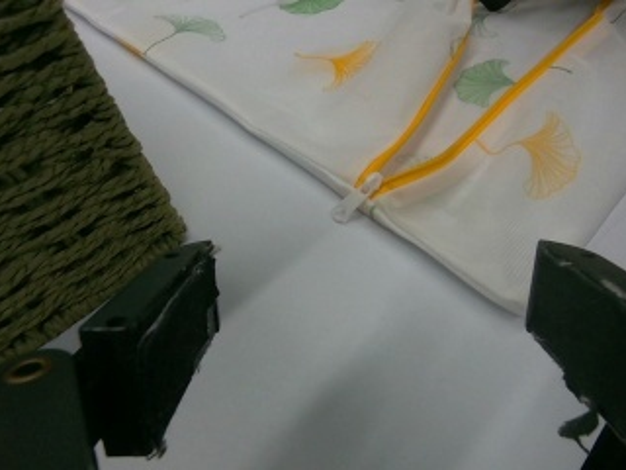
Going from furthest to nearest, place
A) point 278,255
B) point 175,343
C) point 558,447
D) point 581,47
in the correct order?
point 581,47 > point 278,255 > point 558,447 > point 175,343

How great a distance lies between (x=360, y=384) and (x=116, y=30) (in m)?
0.287

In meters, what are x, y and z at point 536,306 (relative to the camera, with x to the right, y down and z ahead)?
(0.049, 0.015, 0.089)

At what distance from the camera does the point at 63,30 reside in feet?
0.355

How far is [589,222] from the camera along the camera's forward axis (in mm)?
182

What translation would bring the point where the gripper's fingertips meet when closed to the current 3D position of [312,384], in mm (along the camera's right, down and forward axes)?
(-17, 44, 33)

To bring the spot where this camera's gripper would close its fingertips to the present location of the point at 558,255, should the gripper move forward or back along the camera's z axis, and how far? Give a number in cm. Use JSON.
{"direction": "back", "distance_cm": 2.9}

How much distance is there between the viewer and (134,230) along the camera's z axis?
0.162 metres

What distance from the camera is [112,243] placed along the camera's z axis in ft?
0.517

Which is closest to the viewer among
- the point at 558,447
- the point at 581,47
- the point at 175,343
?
the point at 175,343

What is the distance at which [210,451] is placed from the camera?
135mm

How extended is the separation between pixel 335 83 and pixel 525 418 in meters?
0.199

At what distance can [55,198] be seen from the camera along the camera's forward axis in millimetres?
134

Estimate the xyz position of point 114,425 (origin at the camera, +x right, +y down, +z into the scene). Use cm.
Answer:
(-3.1, 3.0, 6.8)

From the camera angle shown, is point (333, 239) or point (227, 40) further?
point (227, 40)

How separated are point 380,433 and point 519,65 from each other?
0.768 feet

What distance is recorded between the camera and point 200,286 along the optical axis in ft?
0.295

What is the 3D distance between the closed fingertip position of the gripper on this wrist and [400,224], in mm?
73

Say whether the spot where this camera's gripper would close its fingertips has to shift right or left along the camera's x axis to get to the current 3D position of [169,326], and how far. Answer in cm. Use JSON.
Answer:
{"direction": "left", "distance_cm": 4.2}

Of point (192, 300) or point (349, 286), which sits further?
point (349, 286)

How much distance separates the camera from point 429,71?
0.256 meters

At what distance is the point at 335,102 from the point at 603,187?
0.144 m

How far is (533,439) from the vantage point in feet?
0.430

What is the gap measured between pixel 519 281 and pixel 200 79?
0.209 m

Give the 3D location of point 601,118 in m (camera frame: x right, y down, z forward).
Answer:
(0.159, -0.064, 0.223)

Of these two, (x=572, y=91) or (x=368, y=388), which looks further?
(x=572, y=91)

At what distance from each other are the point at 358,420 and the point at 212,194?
0.120 m
